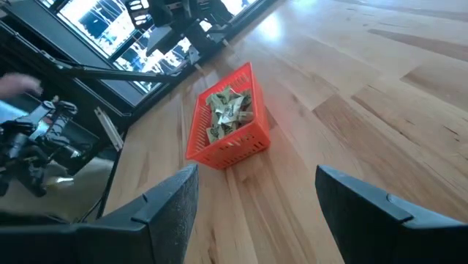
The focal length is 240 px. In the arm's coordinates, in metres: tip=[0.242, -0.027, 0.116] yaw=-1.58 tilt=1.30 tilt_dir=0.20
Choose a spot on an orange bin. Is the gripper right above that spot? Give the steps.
Orange bin: pixel (247, 140)
Where the gripper would land: below the picture
Error right in the picture ≈ -0.065 m
Error up in the picture ≈ 0.147 m
Picture right, in the arm's axes = (cos(yaw), sin(yaw)) = (cos(-1.58), sin(-1.58)) = (-0.009, -1.000)
Picture up, in the arm's axes = (-sin(yaw), cos(yaw)) = (1.000, -0.009)
Move = error right × picture right + error up × picture up = -0.065 × (-0.009, -1.000) + 0.147 × (1.000, -0.009) = (0.148, 0.064) m
Target = tip + move = (0.242, -0.027) + (0.148, 0.064) = (0.390, 0.037) m
Distance to move = √(0.148² + 0.064²) = 0.161 m
Lined up (within 0.02 m)? 0.161 ≥ 0.02, so no
